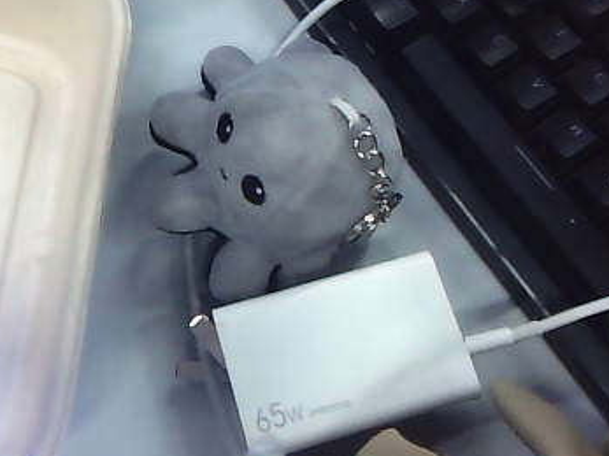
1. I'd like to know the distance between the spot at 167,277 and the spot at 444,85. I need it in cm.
11.1 centimetres
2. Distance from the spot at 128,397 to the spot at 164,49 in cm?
12.3 centimetres
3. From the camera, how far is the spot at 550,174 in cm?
26.4 centimetres
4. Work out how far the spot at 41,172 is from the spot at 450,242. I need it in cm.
14.2 centimetres
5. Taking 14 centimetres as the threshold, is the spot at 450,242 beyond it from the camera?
Yep
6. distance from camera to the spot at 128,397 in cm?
24.9 centimetres
